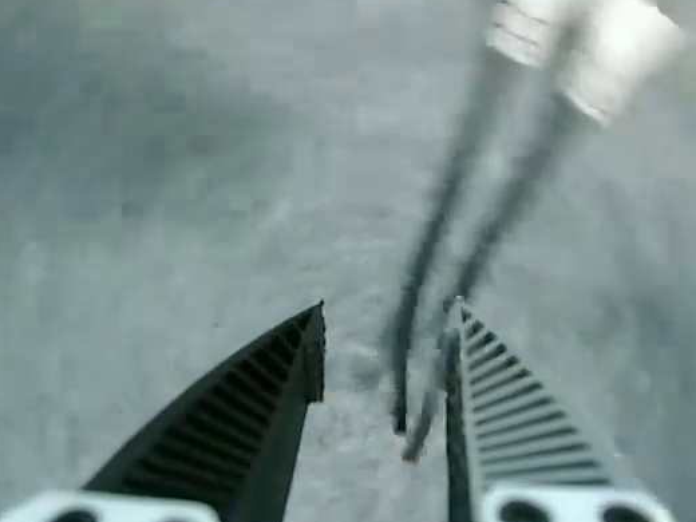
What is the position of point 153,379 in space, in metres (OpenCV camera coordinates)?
(-0.074, 0.045, 0.234)

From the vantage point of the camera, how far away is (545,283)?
0.20 metres

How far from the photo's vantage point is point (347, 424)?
21.3cm

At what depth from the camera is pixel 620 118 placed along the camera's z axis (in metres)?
0.20

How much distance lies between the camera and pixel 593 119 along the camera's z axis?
207mm

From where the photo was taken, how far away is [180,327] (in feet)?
0.77

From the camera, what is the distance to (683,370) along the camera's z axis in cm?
19.1

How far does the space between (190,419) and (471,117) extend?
159mm

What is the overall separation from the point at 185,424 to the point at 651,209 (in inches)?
6.63

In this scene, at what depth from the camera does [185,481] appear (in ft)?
0.29

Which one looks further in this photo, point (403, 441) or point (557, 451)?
point (403, 441)

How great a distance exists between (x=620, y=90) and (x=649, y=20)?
26 millimetres

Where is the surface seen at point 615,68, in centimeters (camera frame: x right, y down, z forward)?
(9.2, -6.6, 20.7)

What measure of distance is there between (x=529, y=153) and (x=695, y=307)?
73 millimetres

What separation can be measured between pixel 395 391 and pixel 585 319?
0.224 ft

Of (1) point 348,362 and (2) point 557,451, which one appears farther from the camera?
(1) point 348,362

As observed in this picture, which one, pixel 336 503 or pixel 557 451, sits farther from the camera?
pixel 336 503

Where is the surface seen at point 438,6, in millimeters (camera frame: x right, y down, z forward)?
(34, -96, 226)

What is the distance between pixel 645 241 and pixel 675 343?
0.03 m

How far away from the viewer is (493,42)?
21.9cm

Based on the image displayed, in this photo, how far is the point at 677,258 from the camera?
0.642ft
